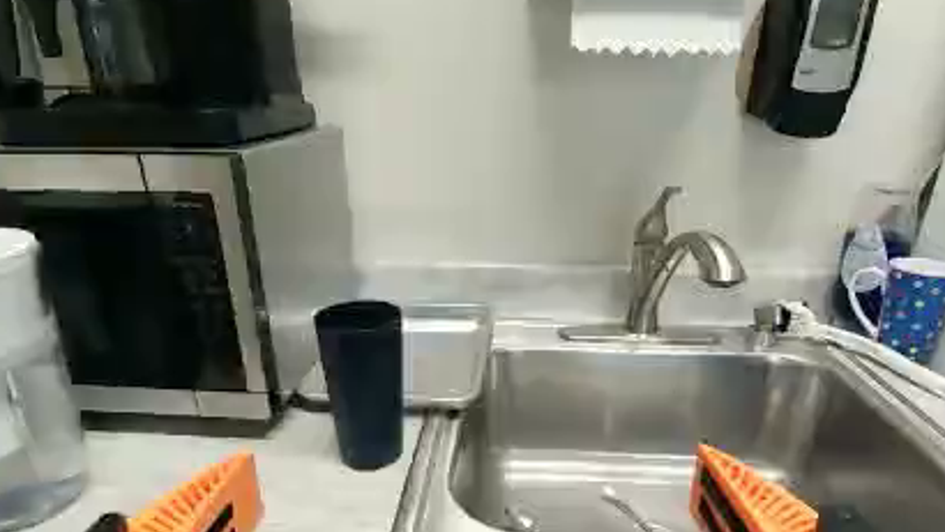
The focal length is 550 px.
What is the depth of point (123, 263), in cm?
57.2
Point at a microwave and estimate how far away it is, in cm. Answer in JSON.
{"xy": [190, 263], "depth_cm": 56.5}
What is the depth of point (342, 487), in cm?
57.4
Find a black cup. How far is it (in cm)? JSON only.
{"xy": [360, 332], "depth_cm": 53.8}
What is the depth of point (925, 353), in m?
0.798
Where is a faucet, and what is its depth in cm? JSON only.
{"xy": [658, 259], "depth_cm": 79.5}
